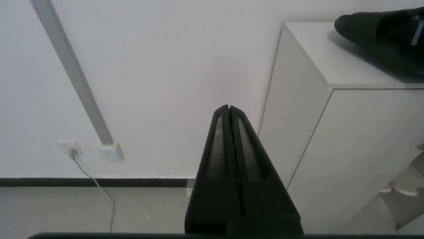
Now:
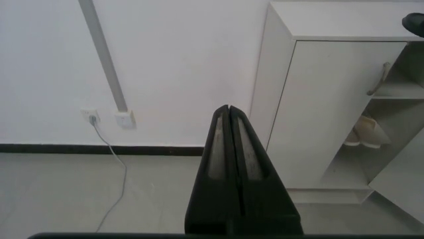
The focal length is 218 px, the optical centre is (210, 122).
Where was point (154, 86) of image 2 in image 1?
[143, 117]
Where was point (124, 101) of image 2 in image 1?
[107, 133]
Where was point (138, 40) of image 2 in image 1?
[120, 67]
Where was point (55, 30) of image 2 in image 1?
[15, 57]
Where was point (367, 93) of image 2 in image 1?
[418, 146]
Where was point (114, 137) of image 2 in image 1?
[98, 169]
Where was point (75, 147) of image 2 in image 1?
[55, 179]
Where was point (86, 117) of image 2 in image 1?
[65, 150]
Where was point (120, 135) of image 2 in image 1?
[106, 167]
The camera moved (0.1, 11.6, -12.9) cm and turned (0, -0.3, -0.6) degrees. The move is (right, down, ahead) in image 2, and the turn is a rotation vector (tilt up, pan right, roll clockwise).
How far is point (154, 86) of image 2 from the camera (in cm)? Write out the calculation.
Match in image 1: (143, 117)
Lens distortion: small
Without the rotation = (143, 117) rotated by (0, 0.3, 0.6) degrees = (144, 116)
Parallax in y = 116 - 86 = 30 px
Pixels from centre = 116 - 122 = -6 px
Depth = (focal length * move down - pixels from centre * move ahead) / parallax = (218 * 11.6 - (-6) * (-12.9)) / 30 = (2528.8 - 77.4) / 30 = 2451.4 / 30 = 81.7 cm
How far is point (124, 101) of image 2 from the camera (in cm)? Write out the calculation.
Match in image 1: (107, 133)
Lens distortion: small
Without the rotation = (107, 133) rotated by (0, 0.3, 0.6) degrees = (108, 132)
Parallax in y = 132 - 101 = 31 px
Pixels from centre = 132 - 122 = 10 px
Depth = (focal length * move down - pixels from centre * move ahead) / parallax = (218 * 11.6 - 10 * (-12.9)) / 31 = (2528.8 - (-129)) / 31 = 2657.8 / 31 = 85.7 cm
